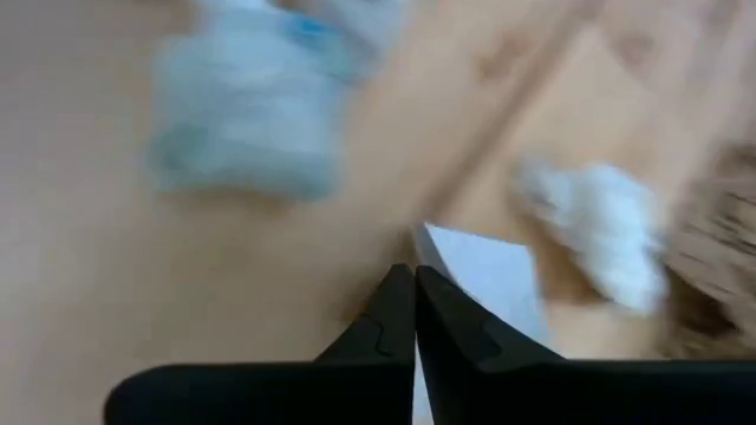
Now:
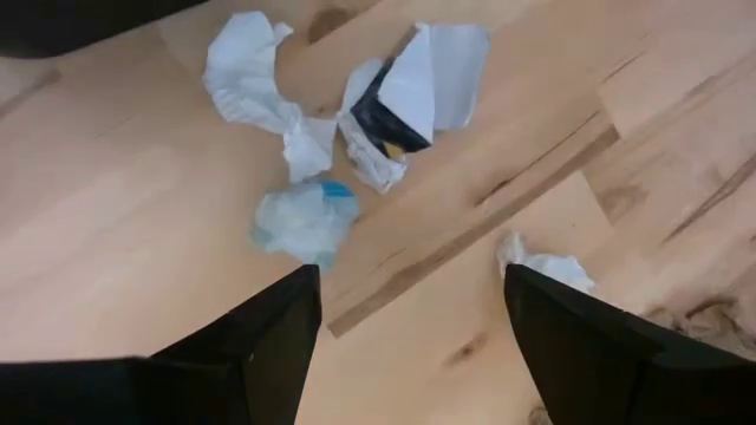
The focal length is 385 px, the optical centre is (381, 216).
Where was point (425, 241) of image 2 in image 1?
[447, 147]
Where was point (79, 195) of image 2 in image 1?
out of view
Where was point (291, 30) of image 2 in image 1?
out of view
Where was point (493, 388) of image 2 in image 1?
[592, 334]
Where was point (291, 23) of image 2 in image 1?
out of view
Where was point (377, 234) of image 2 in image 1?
[377, 150]
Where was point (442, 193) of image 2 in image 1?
[446, 72]
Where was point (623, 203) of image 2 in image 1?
[639, 55]
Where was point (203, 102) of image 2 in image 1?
out of view
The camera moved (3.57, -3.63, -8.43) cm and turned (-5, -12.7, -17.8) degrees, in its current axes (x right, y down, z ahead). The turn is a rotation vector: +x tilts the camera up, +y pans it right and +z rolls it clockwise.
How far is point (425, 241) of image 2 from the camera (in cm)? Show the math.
Same point in image 1: (447, 147)
Lens distortion: small
Without the rotation = (447, 147) rotated by (5, 12.7, 17.8) degrees = (566, 146)
Parallax in x = 566 - 425 = 141 px
Pixels from centre = 566 - 381 = 185 px
Depth = (focal length * move right - pixels from centre * move ahead) / parallax = (385 * 3.57 - 185 * (-8.43)) / 141 = (1374.45 - (-1559.55)) / 141 = 2934 / 141 = 20.8 cm
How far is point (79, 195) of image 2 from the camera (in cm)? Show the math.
Same point in image 1: out of view, so can't triangulate
Depth by eye ≈ 17.6 cm
